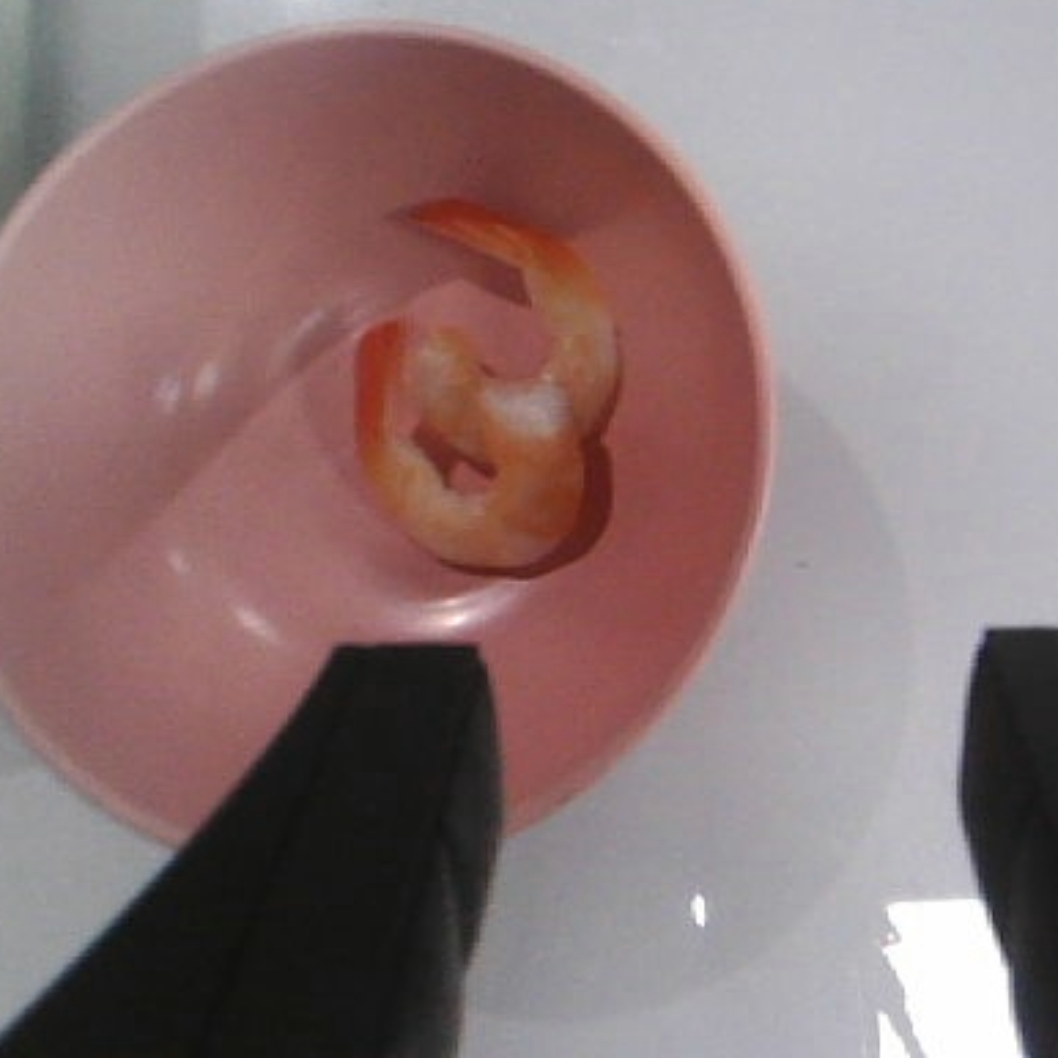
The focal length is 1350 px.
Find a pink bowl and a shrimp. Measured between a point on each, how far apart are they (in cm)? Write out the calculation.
Pink bowl: pixel (165, 535), depth ~ 24.4 cm
Shrimp: pixel (524, 428), depth ~ 24.4 cm
Offset in the image plane ~ 6.7 cm
Depth offset = 24.4 - 24.4 = 0.0 cm
Straight-line distance = sqrt(offset in the image plane**2 + depth offset**2) = sqrt(6.7**2 + 0.0**2) = 6.7 cm
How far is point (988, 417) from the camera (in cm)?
26.5
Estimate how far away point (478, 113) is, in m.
0.229
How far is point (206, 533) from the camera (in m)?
0.249
